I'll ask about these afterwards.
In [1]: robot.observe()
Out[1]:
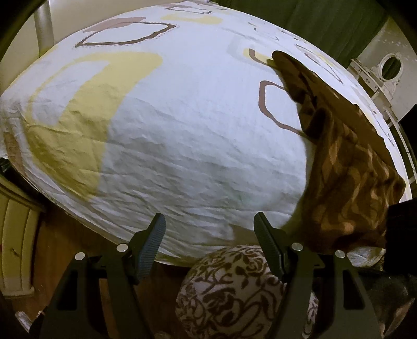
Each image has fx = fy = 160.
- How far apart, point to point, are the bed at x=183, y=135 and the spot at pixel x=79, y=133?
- Around 0.111 m, point to point.
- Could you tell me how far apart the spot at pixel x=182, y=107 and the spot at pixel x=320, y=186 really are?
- Around 0.155 m, point to point.
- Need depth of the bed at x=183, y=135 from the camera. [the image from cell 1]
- I'd estimate 0.127 m.
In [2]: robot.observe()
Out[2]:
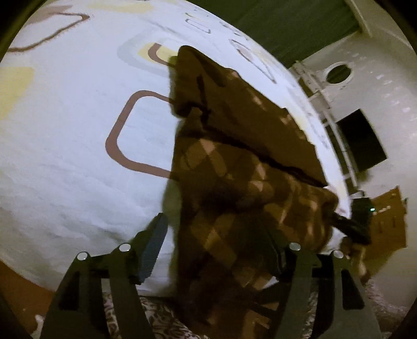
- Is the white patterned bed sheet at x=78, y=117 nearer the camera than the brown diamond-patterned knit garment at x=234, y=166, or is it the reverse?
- The white patterned bed sheet is closest.
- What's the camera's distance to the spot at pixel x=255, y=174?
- Estimated at 0.177 m.
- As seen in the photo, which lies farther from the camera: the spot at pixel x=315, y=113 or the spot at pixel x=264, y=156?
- The spot at pixel x=315, y=113, it's more distant.
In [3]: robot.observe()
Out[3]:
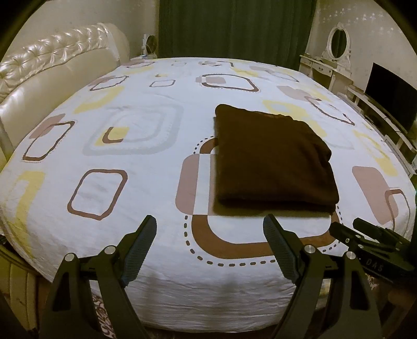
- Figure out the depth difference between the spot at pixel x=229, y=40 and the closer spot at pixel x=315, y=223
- The spot at pixel x=229, y=40 is 1.698 m farther back.
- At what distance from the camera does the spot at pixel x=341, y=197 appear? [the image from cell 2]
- About 0.569 m from the camera.
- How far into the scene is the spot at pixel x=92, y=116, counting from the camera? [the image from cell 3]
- About 0.402 m from the camera.
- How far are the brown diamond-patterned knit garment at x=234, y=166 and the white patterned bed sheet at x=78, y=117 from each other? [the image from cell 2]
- The distance is about 0.159 m.
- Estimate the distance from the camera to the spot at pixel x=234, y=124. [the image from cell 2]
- Maybe 0.176 m.
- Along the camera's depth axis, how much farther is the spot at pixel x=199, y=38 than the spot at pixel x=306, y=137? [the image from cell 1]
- 0.077 m more distance.
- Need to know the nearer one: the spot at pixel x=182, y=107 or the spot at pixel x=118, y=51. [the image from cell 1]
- The spot at pixel x=182, y=107 is closest.
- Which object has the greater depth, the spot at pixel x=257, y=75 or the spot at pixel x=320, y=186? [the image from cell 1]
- The spot at pixel x=257, y=75 is deeper.
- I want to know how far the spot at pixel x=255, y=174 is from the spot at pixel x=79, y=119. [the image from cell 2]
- ~0.186 m
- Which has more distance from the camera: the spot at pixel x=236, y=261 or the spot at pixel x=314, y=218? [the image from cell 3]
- The spot at pixel x=314, y=218, I'd say.
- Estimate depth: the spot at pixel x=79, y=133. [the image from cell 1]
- Looks like 0.119 m.
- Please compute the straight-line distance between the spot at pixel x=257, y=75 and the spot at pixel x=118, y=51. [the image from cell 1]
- approx 0.225 m
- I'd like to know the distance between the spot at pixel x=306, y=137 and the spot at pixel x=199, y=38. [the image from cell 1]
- About 0.274 m, straight-line.
